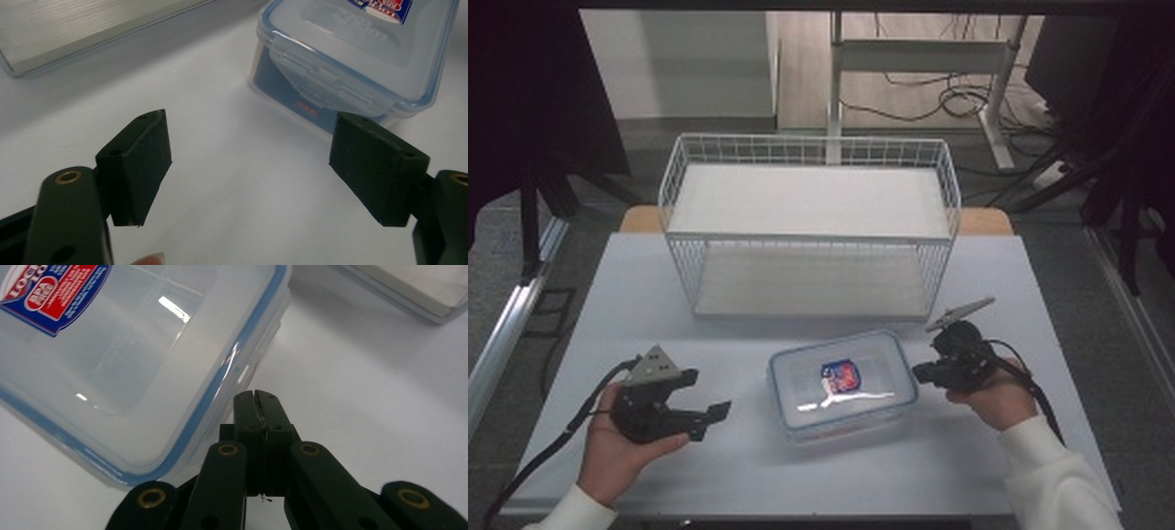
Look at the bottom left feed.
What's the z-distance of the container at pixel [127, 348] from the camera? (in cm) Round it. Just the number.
18
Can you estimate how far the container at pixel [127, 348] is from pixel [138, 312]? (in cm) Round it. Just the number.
3
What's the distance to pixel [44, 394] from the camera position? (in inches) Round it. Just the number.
7
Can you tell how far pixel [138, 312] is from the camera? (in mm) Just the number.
187
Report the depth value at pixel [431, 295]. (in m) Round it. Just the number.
0.14
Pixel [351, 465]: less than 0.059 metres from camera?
No
